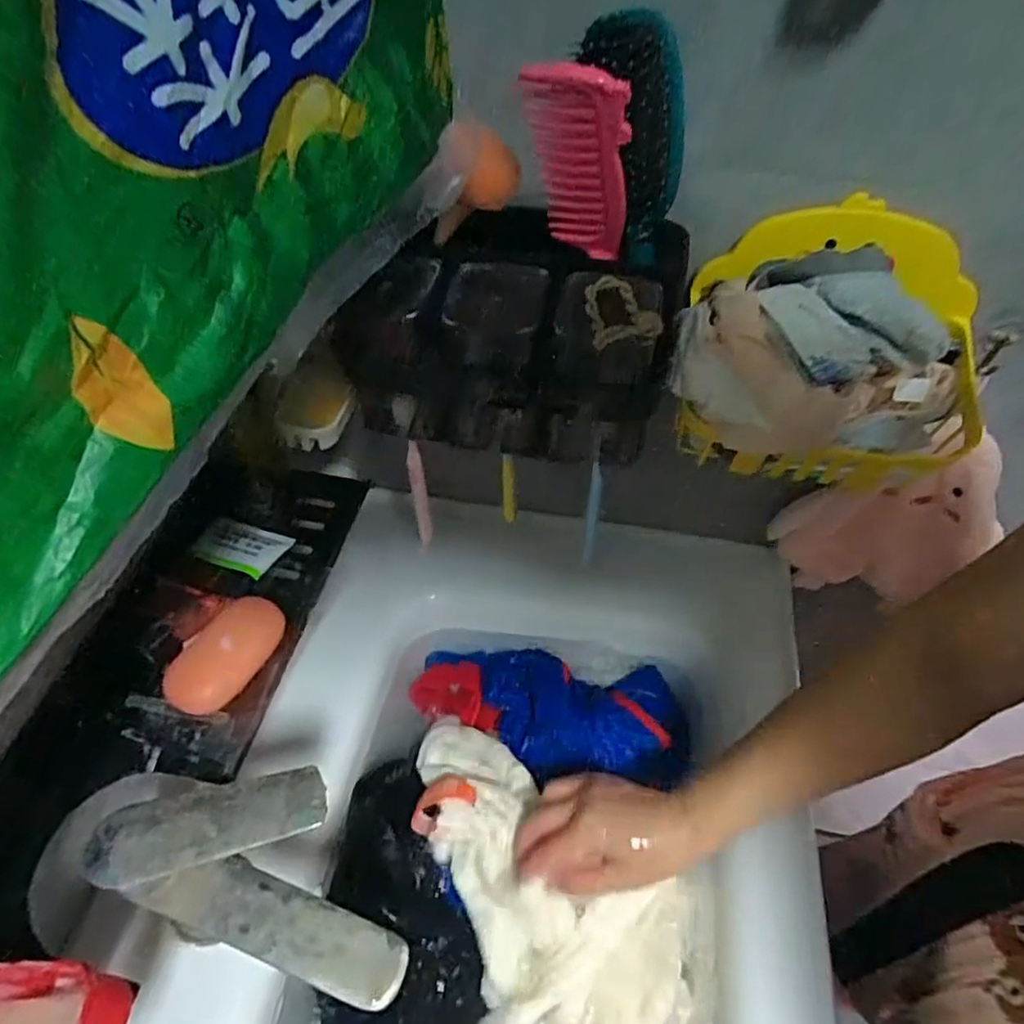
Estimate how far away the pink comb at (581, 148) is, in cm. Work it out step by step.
Endpoints: (591, 65), (591, 258)
Real span ≈ 11.0 cm
Span in the image = 258 - 65 = 193 px
Focal length ≈ 640 px
Depth = focal length · real span / span in the image = 640 · 11.0 / 193 = 36.5 cm
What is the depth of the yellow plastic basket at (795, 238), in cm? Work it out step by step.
Endpoints: (676, 409), (981, 409)
Real span ≈ 20.4 cm
Span in the image = 981 - 676 = 305 px
Depth = focal length · real span / span in the image = 640 · 20.4 / 305 = 42.8 cm
